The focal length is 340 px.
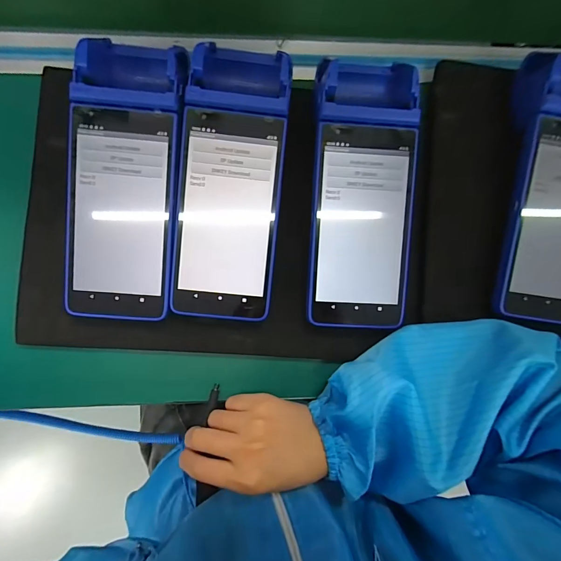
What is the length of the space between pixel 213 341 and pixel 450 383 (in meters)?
0.193

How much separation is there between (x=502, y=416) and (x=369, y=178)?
0.198 m

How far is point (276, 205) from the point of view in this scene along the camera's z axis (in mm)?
269

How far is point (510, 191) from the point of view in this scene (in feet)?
0.914

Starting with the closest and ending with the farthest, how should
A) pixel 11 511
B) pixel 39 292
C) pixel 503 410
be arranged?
pixel 503 410, pixel 39 292, pixel 11 511

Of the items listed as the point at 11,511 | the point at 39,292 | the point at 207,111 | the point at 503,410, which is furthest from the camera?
the point at 11,511

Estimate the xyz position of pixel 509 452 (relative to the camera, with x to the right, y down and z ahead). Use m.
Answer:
(0.159, 0.120, 0.235)

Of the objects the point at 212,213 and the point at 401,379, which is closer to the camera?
the point at 401,379

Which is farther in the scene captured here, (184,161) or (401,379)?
(184,161)

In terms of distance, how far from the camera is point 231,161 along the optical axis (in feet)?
0.871

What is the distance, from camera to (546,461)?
0.756ft

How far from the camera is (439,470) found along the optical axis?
0.766 feet

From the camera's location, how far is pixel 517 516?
0.688ft

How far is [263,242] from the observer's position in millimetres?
272

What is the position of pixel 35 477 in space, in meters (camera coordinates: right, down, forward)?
(-0.994, 0.799, 1.369)

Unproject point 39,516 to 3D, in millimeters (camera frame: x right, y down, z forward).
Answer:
(-973, 952, 1363)

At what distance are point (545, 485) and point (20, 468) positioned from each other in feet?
5.737

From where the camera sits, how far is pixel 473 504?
21.6cm

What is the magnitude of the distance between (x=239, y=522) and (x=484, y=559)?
178mm

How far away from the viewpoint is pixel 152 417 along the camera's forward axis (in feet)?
1.609

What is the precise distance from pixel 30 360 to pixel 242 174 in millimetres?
274

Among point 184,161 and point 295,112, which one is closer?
point 184,161

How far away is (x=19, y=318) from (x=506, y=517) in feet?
1.262
